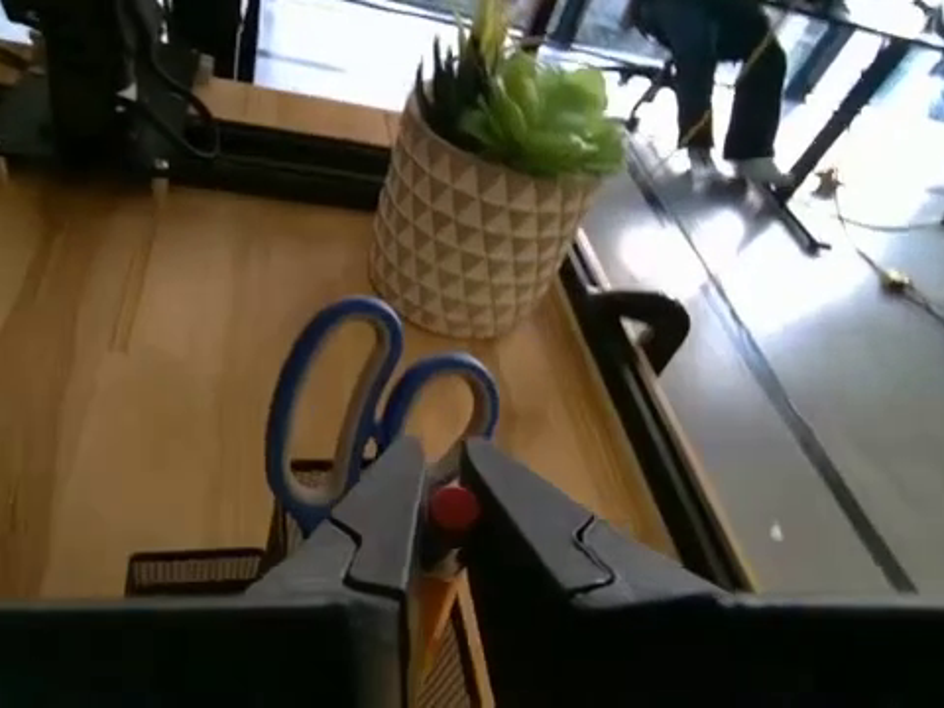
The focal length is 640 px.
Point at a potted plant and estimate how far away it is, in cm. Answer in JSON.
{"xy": [506, 150], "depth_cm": 33.9}
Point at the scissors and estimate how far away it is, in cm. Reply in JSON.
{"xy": [305, 500], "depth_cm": 19.4}
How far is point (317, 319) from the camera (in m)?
0.191
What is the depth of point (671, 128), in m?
2.923
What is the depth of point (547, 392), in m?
0.413
